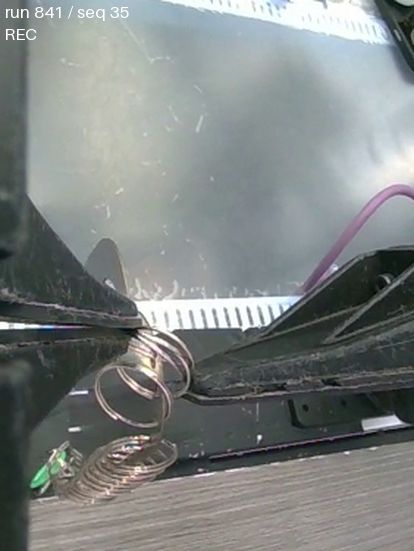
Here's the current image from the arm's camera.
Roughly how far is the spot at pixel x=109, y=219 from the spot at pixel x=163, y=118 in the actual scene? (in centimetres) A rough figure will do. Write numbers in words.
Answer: Thirteen centimetres
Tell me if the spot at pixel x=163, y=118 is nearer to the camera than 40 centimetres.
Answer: No
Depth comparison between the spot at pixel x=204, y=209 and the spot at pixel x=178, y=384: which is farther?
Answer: The spot at pixel x=204, y=209
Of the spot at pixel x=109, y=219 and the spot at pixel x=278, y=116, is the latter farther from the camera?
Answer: Yes
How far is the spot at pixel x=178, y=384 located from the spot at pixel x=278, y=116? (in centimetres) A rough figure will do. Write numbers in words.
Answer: Fifty centimetres
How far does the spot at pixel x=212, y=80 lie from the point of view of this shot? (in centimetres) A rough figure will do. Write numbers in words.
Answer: Fifty-nine centimetres
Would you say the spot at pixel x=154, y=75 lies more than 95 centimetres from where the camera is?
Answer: No
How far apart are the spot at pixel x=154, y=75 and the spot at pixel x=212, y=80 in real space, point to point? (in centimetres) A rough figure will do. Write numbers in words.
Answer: Six centimetres
